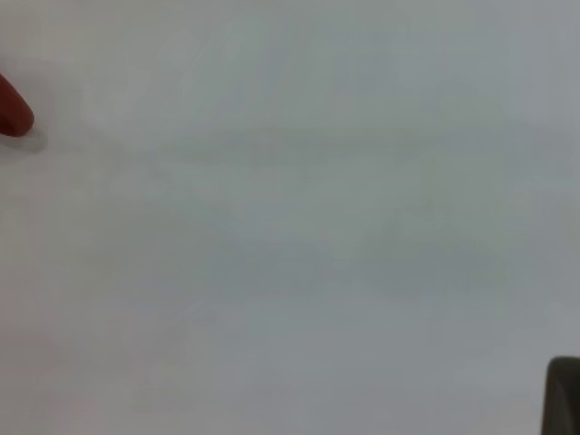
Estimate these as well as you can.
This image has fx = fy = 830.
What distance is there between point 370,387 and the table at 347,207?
Around 117 millimeters.

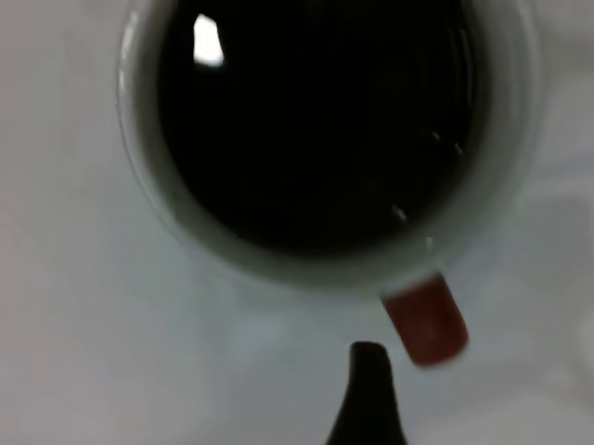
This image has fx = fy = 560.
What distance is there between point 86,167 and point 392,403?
Around 155 millimeters.

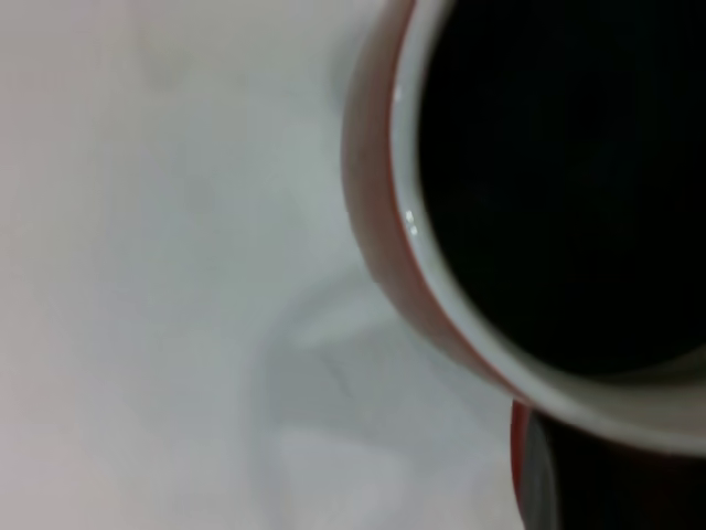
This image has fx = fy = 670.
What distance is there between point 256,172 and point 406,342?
Around 64 millimeters.

